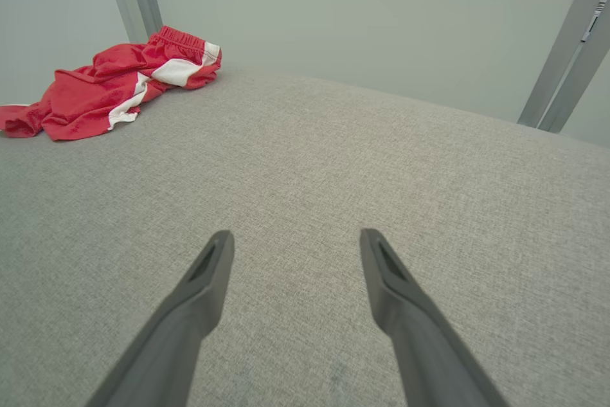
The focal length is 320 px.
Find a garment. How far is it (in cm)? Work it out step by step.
Location: (98, 92)
Edge pixels: (4, 134), (214, 44)
Size in the image = √((214 - 4)² + (134 - 44)²) = 228 px
Actual size ≈ 27.2 cm
Distance = focal length × actual size / size in the image = 320 × 27.2 / 228 = 38.2 cm
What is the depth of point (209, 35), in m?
0.86
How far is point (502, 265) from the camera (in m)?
0.20
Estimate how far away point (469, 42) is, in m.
0.56
